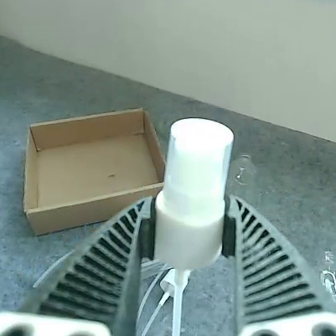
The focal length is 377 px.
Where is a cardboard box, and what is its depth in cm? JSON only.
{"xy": [93, 168], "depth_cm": 48.8}
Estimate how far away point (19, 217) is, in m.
0.428
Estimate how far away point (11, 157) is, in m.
0.499
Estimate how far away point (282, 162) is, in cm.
51.5
